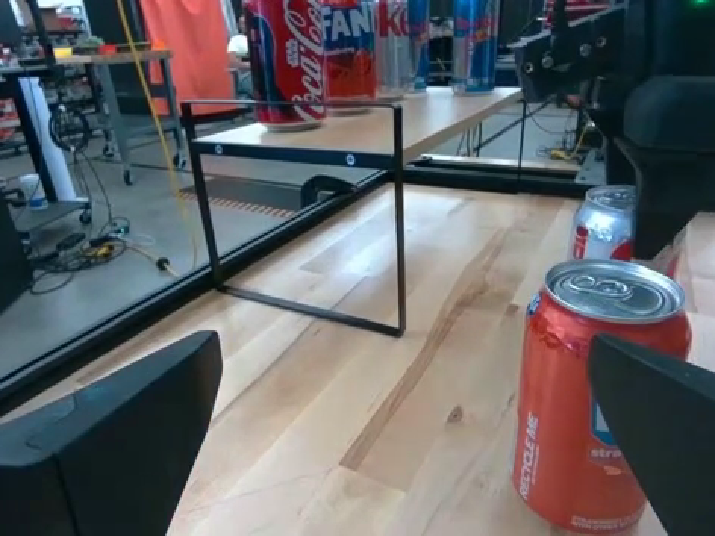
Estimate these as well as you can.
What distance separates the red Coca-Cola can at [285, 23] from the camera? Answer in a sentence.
The range from the camera to the red Coca-Cola can at [285, 23] is 392 mm.
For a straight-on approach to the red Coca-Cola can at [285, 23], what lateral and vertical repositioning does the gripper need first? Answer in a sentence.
In its own frame, the gripper should go toward the red Coca-Cola can at [285, 23] by 73 mm left and 107 mm up.
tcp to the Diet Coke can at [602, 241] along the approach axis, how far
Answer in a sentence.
The approach-axis offset between the TCP and the Diet Coke can at [602, 241] is 188 mm.
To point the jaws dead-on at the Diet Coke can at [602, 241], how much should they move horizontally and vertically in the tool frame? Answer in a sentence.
In the tool frame, pointing the fingers straight at the Diet Coke can at [602, 241] calls for a shift of 135 mm right and 30 mm down.
